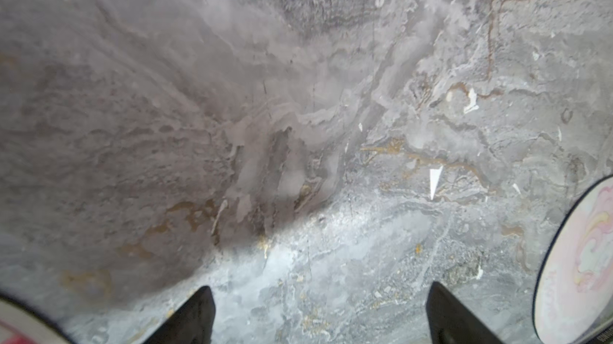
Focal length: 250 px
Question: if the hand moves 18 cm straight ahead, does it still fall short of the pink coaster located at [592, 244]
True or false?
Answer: false

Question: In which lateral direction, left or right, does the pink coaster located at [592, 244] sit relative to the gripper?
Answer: right

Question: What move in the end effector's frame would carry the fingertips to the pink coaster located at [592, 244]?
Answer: right 26.4 cm, down 9.6 cm, forward 11.3 cm

